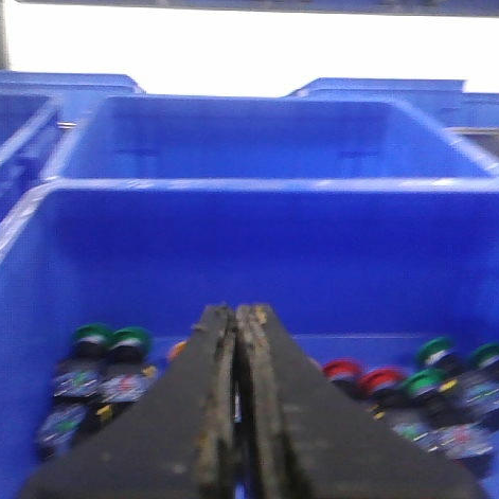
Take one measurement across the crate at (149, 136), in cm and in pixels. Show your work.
Actual size ≈ 42.6 cm
Edges: (66, 138), (460, 138)
Apparent size = 460 - 66 = 394 px
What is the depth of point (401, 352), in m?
0.489
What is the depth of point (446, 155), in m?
0.566
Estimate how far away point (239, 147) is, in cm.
71.9
